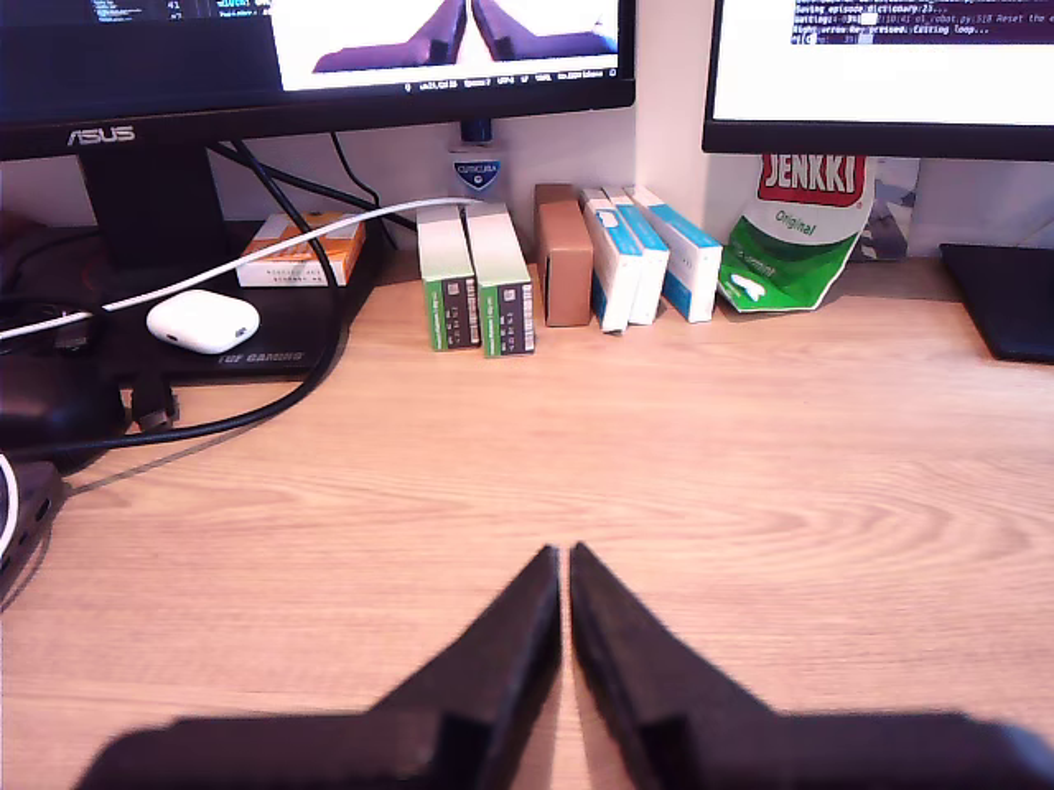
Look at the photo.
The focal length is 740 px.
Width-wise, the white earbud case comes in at 5.9 centimeters.
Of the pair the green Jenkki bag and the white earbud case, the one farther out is the green Jenkki bag.
